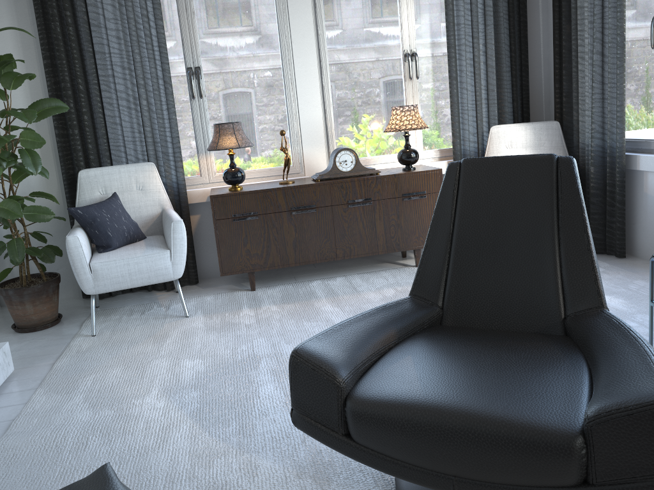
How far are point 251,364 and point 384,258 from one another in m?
1.72

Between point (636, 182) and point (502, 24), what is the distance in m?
1.31

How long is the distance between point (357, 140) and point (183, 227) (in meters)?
1.42

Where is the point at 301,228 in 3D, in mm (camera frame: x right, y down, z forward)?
(-149, 34, 3349)

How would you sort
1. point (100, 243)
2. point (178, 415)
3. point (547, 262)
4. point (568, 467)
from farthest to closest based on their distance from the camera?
point (100, 243), point (178, 415), point (547, 262), point (568, 467)

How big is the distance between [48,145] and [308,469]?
2769 millimetres

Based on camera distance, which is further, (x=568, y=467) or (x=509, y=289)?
(x=509, y=289)

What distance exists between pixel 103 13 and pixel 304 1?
122 cm

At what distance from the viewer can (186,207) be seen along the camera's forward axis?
356 centimetres

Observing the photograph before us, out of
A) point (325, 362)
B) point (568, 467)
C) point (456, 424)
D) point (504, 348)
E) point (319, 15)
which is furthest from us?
point (319, 15)

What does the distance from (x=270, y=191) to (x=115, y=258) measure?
924 millimetres

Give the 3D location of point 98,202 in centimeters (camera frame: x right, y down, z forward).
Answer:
(-126, -11, 311)

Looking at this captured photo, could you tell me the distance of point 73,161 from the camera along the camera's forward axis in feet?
11.3

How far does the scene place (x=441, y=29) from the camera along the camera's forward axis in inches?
150

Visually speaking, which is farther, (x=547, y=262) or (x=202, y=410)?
(x=202, y=410)

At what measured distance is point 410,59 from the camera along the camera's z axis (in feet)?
12.2

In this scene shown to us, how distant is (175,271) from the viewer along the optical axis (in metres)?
2.99

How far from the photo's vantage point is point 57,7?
10.7 ft

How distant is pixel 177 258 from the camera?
117 inches

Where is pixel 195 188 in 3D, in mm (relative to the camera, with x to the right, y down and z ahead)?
(-855, -220, 3689)

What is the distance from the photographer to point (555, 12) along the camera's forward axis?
11.8 ft

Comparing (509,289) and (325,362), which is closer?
(325,362)

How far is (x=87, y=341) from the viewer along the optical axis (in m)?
2.82
